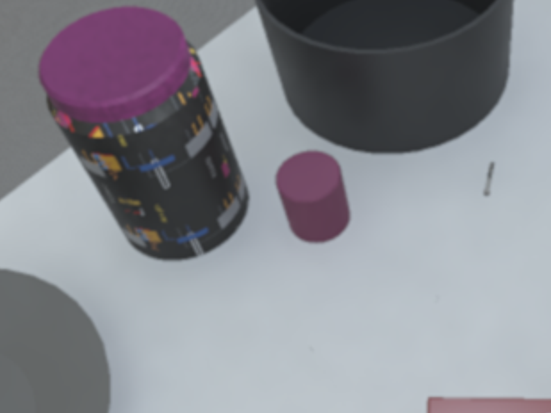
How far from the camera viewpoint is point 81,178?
0.596 metres

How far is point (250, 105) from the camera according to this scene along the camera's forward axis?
1.995ft

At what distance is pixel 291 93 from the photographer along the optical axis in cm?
56.8

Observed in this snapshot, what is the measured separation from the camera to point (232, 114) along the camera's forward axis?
1.988 feet

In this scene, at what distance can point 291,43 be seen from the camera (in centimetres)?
51.0

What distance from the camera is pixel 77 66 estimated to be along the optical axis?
0.448 meters

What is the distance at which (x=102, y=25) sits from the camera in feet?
1.521

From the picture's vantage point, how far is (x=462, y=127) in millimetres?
549
